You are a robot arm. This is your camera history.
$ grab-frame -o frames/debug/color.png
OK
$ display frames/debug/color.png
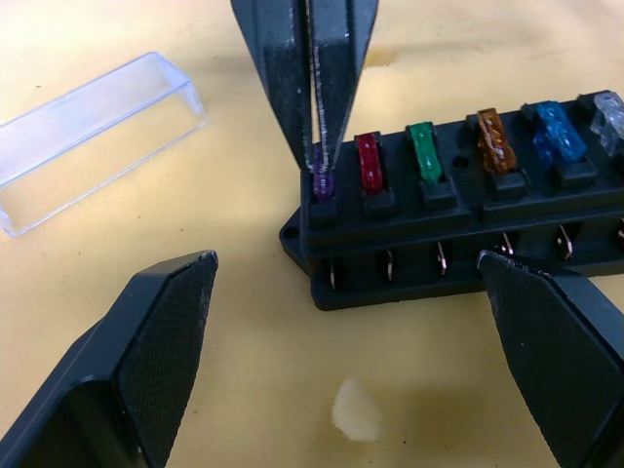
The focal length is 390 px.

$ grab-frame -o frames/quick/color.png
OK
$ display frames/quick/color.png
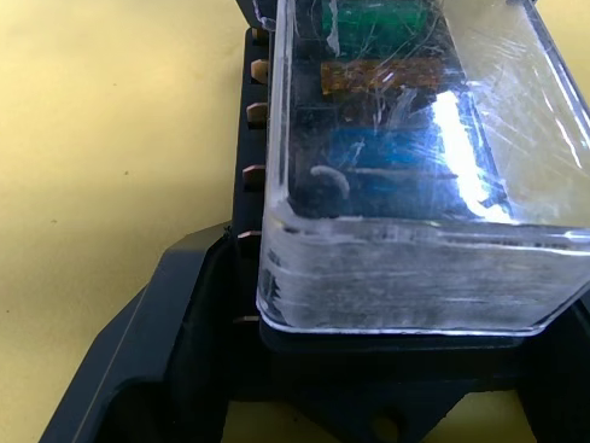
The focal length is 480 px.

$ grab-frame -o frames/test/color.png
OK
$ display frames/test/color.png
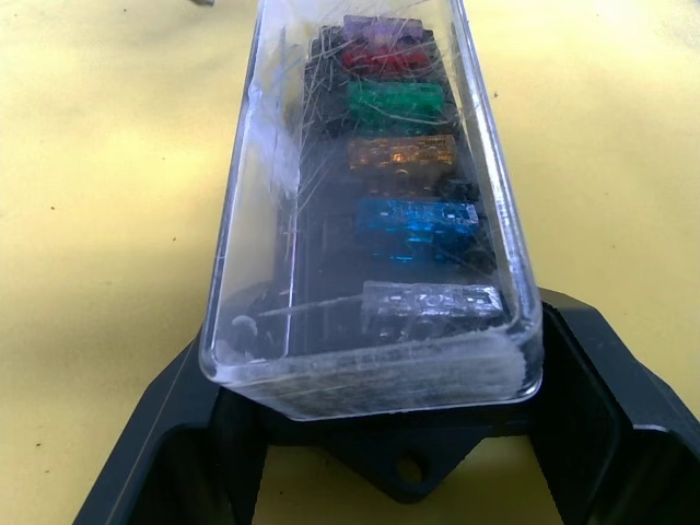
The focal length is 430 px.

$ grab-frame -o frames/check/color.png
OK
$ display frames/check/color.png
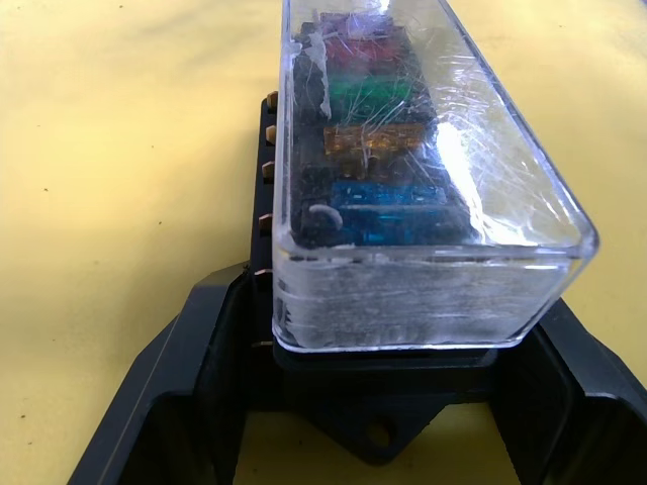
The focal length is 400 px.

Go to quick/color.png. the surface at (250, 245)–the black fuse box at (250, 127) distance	27 millimeters.
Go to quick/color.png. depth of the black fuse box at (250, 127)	94 millimeters.
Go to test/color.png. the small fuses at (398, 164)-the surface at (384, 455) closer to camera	The surface at (384, 455).
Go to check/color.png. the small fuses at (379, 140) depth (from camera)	72 millimeters.
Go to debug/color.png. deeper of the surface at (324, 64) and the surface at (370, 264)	The surface at (370, 264).
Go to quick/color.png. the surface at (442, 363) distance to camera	72 millimeters.
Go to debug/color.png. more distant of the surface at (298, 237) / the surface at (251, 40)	The surface at (298, 237).
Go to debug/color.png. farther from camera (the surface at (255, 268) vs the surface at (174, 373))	The surface at (255, 268).
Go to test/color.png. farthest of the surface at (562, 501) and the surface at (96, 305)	The surface at (96, 305).
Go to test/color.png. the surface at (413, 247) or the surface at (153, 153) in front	The surface at (413, 247).
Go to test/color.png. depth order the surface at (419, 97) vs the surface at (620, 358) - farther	The surface at (419, 97).
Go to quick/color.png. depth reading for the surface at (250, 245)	80 millimeters.
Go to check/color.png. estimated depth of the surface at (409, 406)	73 millimeters.
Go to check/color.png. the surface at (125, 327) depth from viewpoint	91 millimeters.
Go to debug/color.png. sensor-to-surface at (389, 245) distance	102 millimeters.
